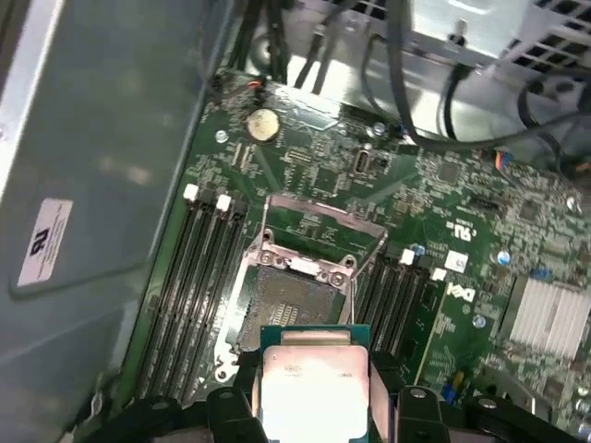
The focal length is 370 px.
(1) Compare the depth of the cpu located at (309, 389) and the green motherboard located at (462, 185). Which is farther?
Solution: green motherboard
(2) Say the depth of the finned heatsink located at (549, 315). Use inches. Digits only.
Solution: 9.0
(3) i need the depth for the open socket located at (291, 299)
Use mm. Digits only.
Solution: 234
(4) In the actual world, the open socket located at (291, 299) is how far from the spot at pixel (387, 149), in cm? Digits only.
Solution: 11.5
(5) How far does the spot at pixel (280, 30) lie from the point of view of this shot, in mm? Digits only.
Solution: 242
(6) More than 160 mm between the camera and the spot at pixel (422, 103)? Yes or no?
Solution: yes
